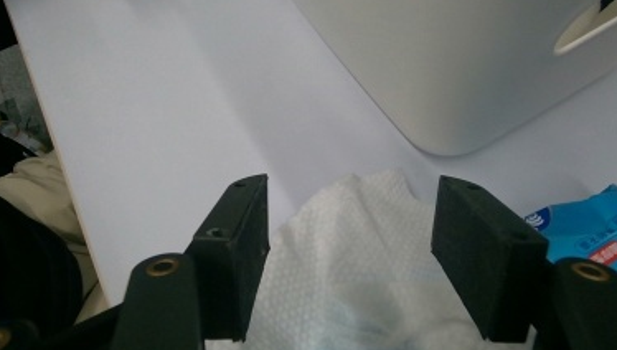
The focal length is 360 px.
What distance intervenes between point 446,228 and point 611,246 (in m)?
0.082

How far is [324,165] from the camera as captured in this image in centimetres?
24.5

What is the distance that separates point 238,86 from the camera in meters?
0.290

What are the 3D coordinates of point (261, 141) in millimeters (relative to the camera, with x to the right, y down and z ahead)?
(-34, -25, 263)

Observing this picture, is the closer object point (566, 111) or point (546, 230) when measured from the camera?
point (546, 230)

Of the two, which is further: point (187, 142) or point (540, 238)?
point (187, 142)

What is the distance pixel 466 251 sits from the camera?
0.083 meters

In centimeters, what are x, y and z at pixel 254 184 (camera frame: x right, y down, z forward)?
(-1.4, 0.2, 9.8)

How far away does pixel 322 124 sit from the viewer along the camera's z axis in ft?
0.850

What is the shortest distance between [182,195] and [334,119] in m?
0.121

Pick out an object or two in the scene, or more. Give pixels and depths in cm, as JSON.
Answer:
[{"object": "bin", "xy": [462, 52], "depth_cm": 14.1}, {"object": "wipe", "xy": [355, 250], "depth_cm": 21.6}, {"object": "wipes pack", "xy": [602, 225], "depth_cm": 13.3}]

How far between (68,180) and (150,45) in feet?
0.456

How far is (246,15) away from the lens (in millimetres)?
322

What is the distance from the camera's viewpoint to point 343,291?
0.650 ft

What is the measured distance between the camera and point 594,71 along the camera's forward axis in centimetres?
20.3

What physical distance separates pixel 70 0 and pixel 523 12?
44.5cm

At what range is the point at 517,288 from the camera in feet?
0.225
